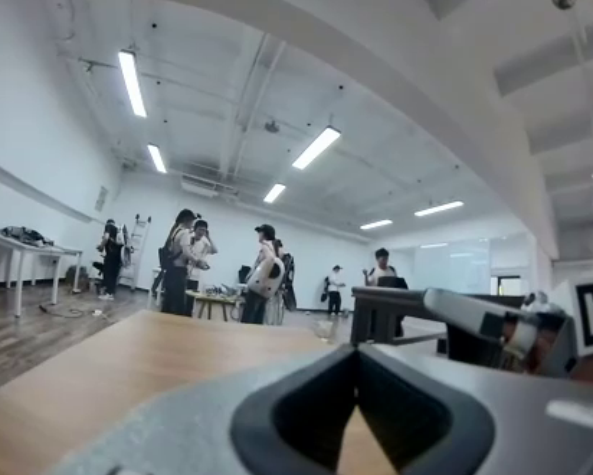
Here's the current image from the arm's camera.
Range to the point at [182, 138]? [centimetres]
358.5 cm
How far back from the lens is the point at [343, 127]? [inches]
113.5 in
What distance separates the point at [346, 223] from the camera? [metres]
5.010 m
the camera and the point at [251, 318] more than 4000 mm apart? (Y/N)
N
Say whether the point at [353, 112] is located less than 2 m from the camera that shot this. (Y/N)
N
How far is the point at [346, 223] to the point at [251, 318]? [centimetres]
360.2 cm
